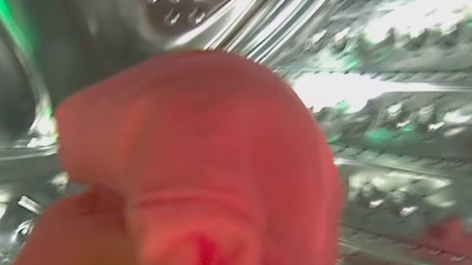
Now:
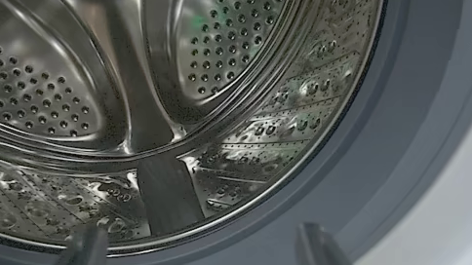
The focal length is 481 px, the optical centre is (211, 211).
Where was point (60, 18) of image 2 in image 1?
out of view
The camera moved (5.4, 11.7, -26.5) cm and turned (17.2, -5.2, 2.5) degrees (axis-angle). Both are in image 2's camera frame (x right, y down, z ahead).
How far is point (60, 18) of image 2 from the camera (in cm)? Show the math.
Match in image 1: out of view, so can't triangulate
Depth ≈ 51.7 cm
